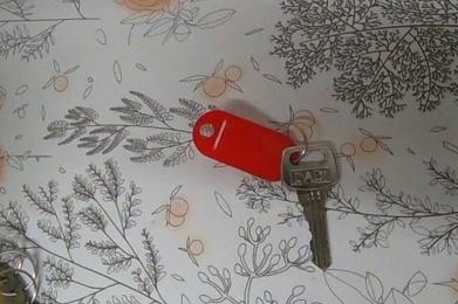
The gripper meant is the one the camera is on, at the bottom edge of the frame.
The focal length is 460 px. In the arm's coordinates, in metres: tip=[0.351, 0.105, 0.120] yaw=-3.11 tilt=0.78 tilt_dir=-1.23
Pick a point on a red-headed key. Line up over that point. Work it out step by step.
Red-headed key: pixel (248, 143)
Where the gripper would land: (305, 281)
Offset right in the picture ≈ -0.019 m
Offset up in the picture ≈ 0.059 m
Picture right, in the arm's axes = (cos(yaw), sin(yaw)) = (cos(-3.11), sin(-3.11)) = (-1.000, -0.032)
Picture up, in the arm's axes = (-sin(yaw), cos(yaw)) = (0.032, -1.000)
Move = offset right × picture right + offset up × picture up = -0.019 × (-1.000, -0.032) + 0.059 × (0.032, -1.000) = (0.021, -0.058) m
Target = tip + move = (0.351, 0.105) + (0.021, -0.058) = (0.372, 0.047) m
Length of the move = √(0.021² + (-0.058)²) = 0.062 m
Lined up before the move (within 0.02 m)? 0.062 ≥ 0.02, so no
